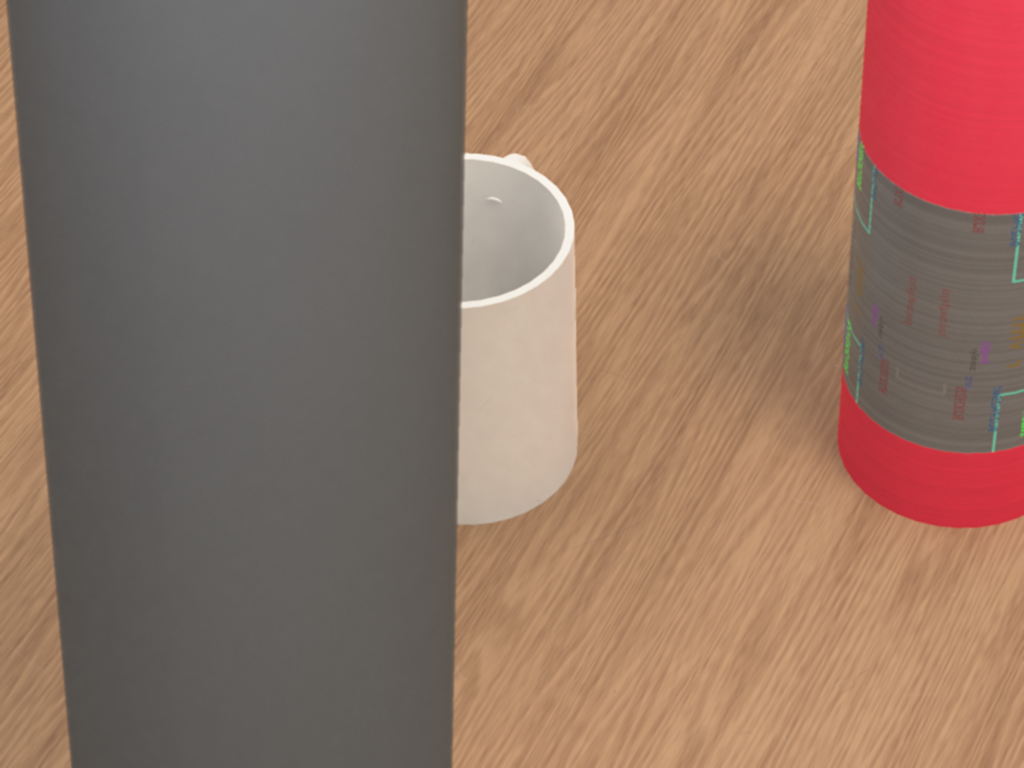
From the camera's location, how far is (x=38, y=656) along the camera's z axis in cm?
112.4

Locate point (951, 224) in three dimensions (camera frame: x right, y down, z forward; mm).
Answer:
(147, -53, 1054)

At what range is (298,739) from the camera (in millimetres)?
610

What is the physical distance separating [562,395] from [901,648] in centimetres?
15.2

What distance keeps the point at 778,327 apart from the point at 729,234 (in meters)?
0.06

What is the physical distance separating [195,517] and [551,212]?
57.1cm

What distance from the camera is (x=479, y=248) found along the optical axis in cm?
117.1

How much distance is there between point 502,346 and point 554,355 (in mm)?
29

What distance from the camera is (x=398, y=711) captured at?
62.2 centimetres

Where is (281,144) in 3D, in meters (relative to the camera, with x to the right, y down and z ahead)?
(-0.038, -0.040, 0.524)

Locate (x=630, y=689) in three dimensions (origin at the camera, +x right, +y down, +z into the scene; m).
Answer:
(0.042, 0.107, 1.107)

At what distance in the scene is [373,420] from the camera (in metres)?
0.57

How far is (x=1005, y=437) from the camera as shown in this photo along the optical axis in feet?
3.69

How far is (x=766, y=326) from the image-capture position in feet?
4.05

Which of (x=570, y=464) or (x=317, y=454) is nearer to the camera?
(x=317, y=454)

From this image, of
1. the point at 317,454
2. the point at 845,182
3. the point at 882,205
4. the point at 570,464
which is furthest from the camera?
the point at 845,182

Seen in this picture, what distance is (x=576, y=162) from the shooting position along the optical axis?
130.6 centimetres

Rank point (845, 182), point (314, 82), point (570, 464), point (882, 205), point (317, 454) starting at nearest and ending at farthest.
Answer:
point (314, 82) < point (317, 454) < point (882, 205) < point (570, 464) < point (845, 182)

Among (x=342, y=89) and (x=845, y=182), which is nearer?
(x=342, y=89)

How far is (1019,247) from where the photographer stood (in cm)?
105.8

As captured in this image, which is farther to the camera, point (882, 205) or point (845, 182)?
point (845, 182)

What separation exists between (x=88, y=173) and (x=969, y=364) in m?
0.61

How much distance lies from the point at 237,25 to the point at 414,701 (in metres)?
0.17
